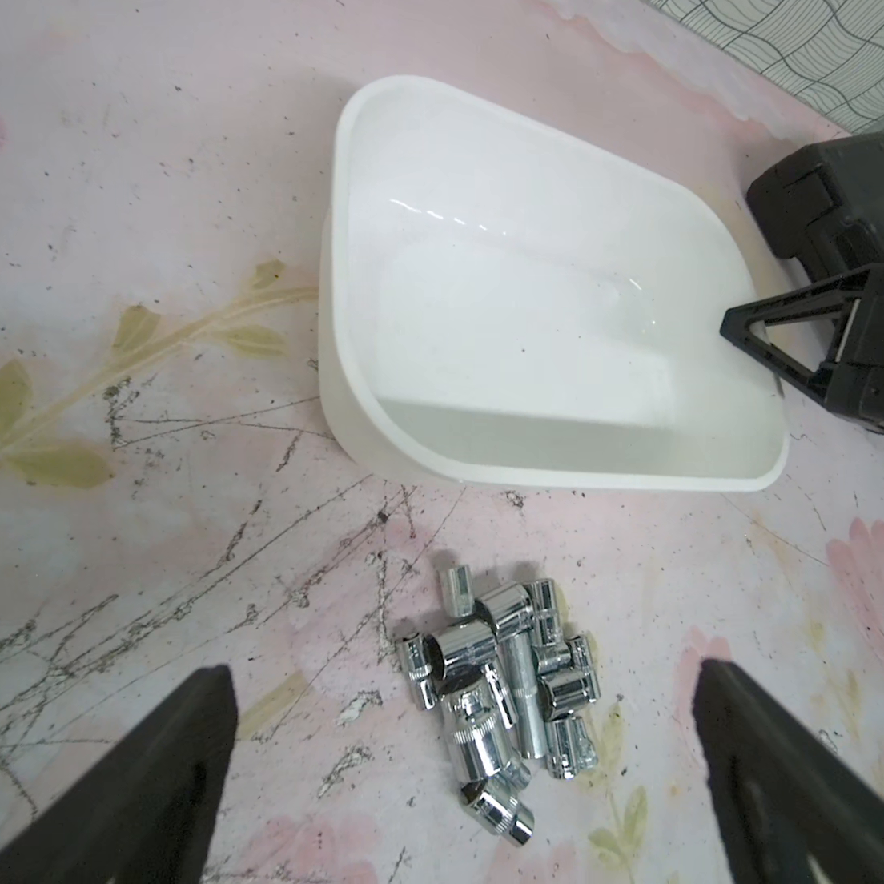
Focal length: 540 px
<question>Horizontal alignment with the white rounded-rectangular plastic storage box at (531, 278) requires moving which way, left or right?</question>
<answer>right</answer>
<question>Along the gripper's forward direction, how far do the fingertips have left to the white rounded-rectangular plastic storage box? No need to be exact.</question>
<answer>9 inches</answer>
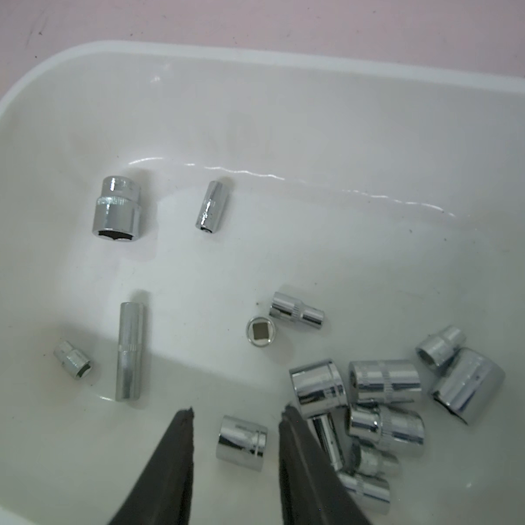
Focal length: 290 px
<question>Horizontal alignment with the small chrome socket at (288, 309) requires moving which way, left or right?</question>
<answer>right</answer>
